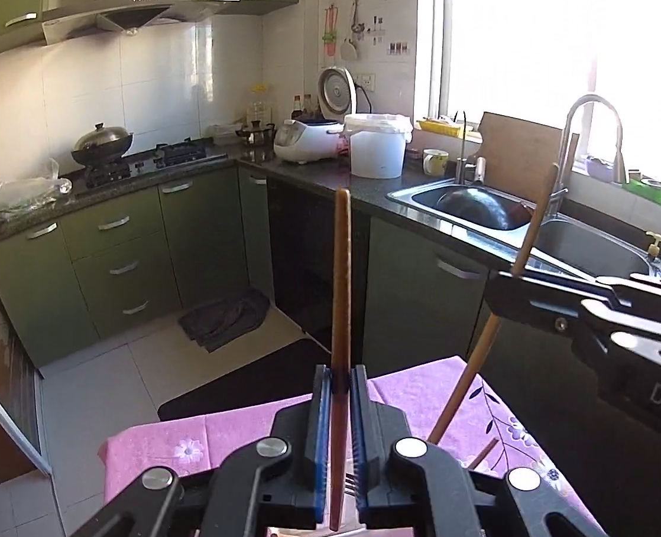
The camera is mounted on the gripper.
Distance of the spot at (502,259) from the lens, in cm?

approximately 74.5 cm

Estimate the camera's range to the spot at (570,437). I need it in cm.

approximately 69.0 cm

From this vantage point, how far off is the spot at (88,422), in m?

approximately 1.190 m

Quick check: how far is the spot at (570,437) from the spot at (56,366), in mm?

approximately 2132 mm

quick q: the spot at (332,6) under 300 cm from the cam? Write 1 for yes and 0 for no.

1

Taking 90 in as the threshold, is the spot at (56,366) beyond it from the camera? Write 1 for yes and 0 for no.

0

